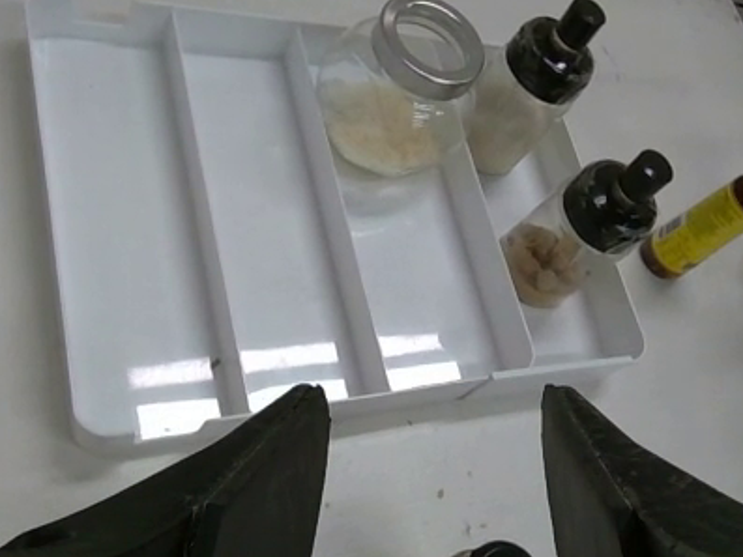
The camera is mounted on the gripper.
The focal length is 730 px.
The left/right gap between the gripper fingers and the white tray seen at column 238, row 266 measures 0.126 metres left.
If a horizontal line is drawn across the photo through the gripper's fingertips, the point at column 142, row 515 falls below it.
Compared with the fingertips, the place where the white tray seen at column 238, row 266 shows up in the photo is higher.
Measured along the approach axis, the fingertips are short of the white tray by 0.217 metres.
